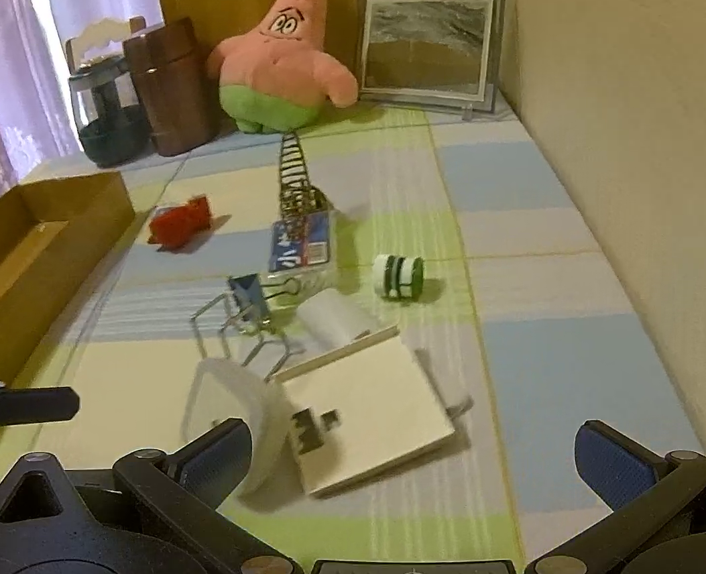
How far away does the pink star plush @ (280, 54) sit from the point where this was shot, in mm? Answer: It's roughly 601mm from the lens.
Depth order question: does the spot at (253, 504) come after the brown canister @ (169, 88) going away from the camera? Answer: Nope.
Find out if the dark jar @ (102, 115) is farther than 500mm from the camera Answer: Yep.
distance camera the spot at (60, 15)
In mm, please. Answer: Approximately 1341mm.
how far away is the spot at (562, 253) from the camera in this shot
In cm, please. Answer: Approximately 38.6cm.
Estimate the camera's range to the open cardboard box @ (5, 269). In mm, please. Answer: Its depth is about 535mm.
